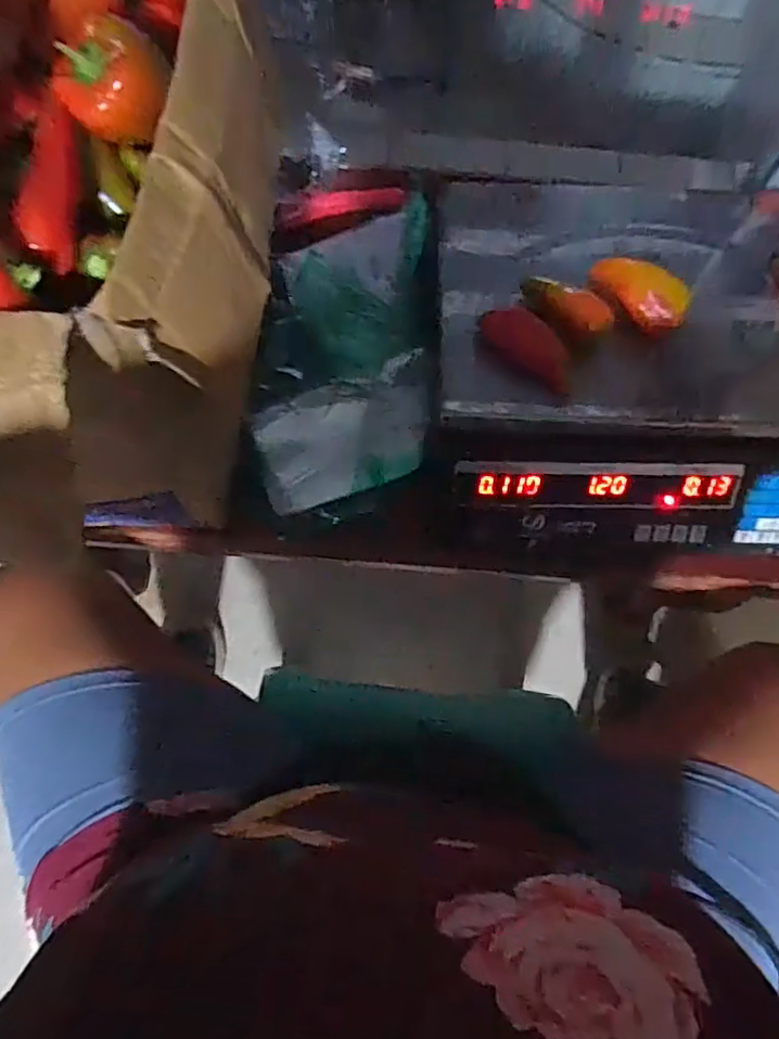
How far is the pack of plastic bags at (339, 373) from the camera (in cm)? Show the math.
Edges: (419, 193), (277, 515)
Physical size ≈ 34.1 cm
Apparent size = √((419 − 277)² + (515 − 193)²) = 352 px
Focal length ≈ 640 px
Distance from the camera = focal length × physical size ÷ apparent size = 640 × 34.1 ÷ 352 = 62.0 cm
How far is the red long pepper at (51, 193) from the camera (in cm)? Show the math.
Edges: (55, 95), (43, 259)
Physical size ≈ 8.3 cm
Apparent size = √((55 − 43)² + (259 − 95)²) = 164 px
Distance from the camera = focal length × physical size ÷ apparent size = 640 × 8.3 ÷ 164 = 32.4 cm
